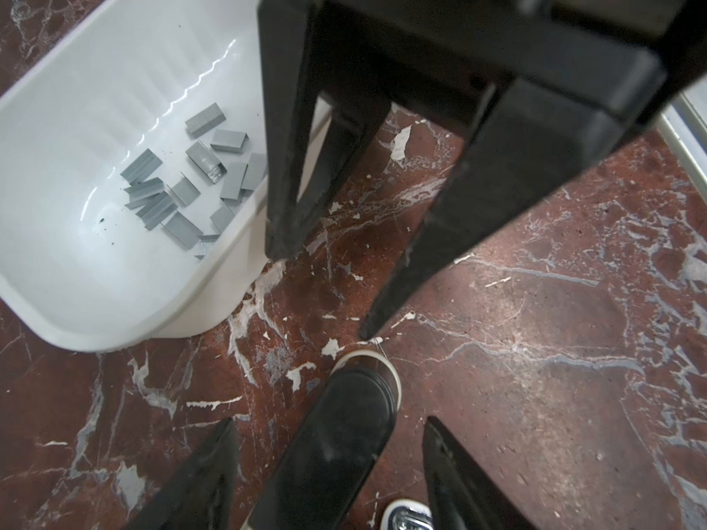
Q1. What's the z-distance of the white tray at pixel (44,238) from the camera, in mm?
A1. 161 mm.

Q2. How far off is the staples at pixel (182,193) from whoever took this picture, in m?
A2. 0.195 m.

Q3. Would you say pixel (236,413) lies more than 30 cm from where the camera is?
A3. No.

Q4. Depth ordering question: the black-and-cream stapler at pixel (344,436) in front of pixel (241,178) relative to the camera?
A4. Yes.

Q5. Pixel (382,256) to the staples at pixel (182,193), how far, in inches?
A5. 5.6 in.

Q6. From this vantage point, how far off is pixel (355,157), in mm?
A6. 125 mm.

